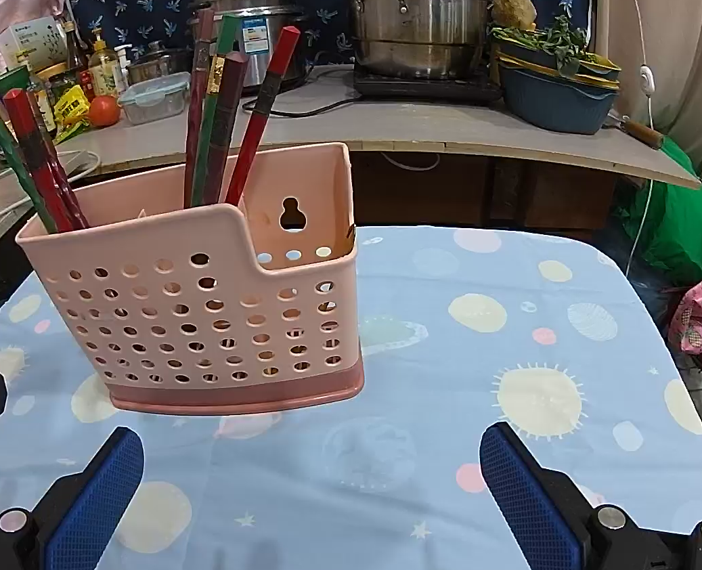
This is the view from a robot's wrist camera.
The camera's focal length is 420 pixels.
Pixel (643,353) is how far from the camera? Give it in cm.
28.3
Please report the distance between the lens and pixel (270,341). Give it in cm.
22.8
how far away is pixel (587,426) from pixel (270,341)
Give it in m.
0.211
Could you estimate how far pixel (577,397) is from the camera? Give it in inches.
10.0
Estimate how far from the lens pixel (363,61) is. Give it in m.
0.745
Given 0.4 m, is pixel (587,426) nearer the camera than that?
yes
